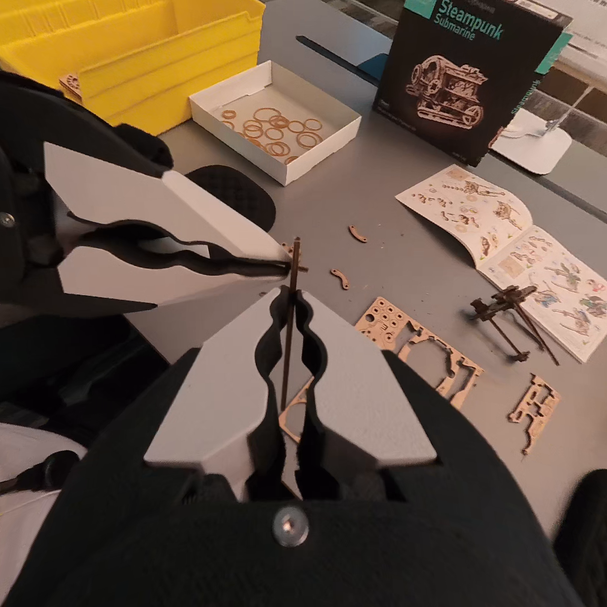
estimated depth of the yellow bin seen at x=130, y=33: 0.49 m.
the black kit box seen at x=462, y=72 behind the dark part-built assembly seen at x=501, y=306 (depth): 0.09 m.
the open booklet seen at x=520, y=259 depth value: 0.41 m.
proximity winner the point at x=467, y=183 vs the grey table seen at x=384, y=275: The grey table seen at x=384, y=275.
the grey table seen at x=384, y=275 ↔ the open booklet seen at x=520, y=259 distance: 0.19 m.
the point at x=347, y=343-to-point at x=295, y=29 depth gap: 0.54 m.
depth of the point at x=234, y=87: 0.47 m.
relative depth the point at x=311, y=87 wrt the point at x=603, y=533: 0.24 m.
